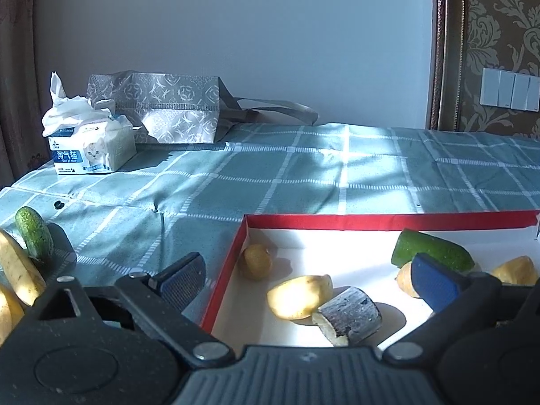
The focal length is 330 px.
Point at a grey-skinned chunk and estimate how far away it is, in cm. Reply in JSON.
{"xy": [350, 316], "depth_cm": 18.9}
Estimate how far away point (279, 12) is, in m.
0.73
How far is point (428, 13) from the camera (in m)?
0.64
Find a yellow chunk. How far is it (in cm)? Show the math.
Pixel: (299, 296)
Opposite edges: (269, 308), (333, 287)
Span in the image = √((333 - 269)² + (308 - 287)²) = 67 px
Actual span ≈ 4.6 cm
Distance from the camera = focal length · actual span / span in the image = 330 · 4.6 / 67 = 22.7 cm
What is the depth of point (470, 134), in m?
0.67
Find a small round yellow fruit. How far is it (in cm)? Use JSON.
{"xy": [257, 261], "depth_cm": 25.8}
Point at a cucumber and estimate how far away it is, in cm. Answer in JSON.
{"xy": [34, 233], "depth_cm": 25.3}
